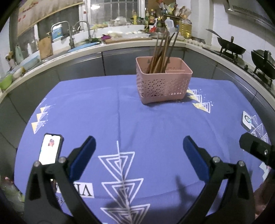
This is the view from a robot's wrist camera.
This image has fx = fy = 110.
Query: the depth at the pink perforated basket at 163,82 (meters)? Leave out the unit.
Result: 0.290
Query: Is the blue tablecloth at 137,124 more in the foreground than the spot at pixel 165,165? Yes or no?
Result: no
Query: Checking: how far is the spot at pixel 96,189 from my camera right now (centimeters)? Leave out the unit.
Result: 15.9
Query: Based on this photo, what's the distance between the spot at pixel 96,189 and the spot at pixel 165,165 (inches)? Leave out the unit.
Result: 6.2
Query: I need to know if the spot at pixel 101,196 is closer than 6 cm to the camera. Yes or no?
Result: no
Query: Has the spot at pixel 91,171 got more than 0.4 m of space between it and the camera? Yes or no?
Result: no
